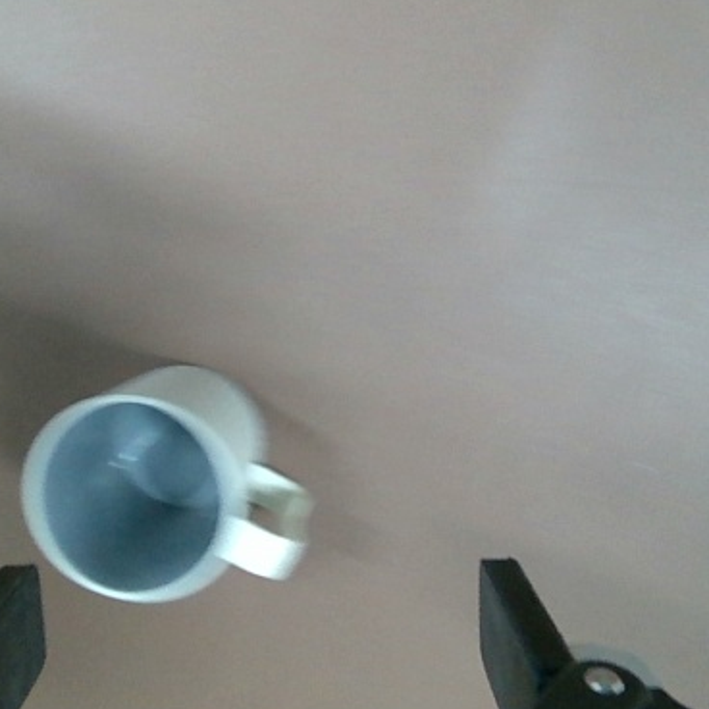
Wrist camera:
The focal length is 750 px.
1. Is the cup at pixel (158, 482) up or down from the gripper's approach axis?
down
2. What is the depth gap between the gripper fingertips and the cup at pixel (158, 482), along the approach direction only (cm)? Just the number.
19
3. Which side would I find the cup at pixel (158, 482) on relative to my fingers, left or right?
left
